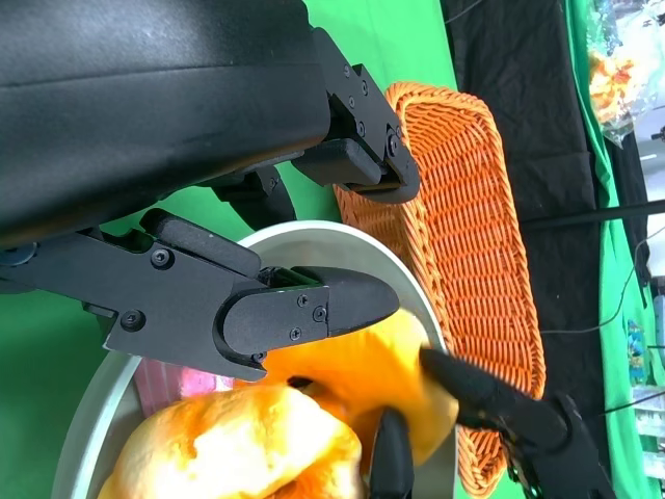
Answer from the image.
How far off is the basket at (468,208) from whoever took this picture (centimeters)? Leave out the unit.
42.4
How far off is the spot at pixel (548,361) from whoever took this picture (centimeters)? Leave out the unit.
90.5
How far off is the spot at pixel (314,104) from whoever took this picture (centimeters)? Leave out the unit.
9.4
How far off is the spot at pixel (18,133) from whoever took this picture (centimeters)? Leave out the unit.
5.3
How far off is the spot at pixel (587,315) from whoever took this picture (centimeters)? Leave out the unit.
84.3
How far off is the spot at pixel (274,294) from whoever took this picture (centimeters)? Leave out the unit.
10.5
